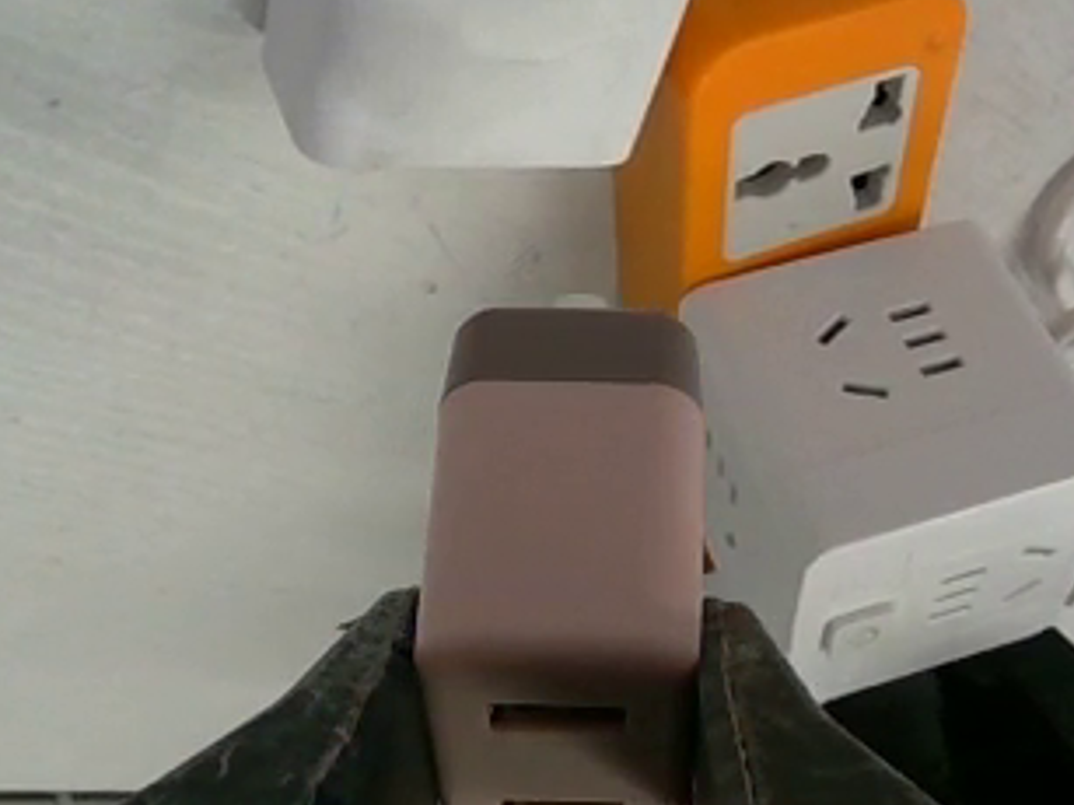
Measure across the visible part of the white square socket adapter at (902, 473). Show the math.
Real size ≈ 7.9 cm
Opposite edges: (838, 254), (957, 657)
Size in pixels = √((957 - 838)² + (657 - 254)²) = 420 px
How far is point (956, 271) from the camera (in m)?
0.241
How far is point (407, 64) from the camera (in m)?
0.184
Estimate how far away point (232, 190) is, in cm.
22.9
